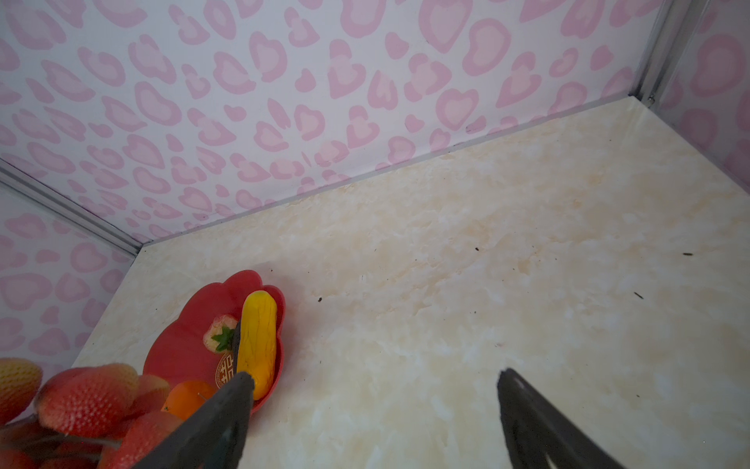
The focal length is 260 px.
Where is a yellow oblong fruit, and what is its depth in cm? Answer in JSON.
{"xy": [256, 354], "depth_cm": 32.1}
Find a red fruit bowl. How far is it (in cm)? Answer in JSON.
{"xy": [178, 360], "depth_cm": 41.4}
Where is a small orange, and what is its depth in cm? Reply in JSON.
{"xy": [188, 396], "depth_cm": 31.4}
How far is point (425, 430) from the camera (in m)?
0.276
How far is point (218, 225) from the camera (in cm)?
63.3
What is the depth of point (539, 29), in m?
0.385
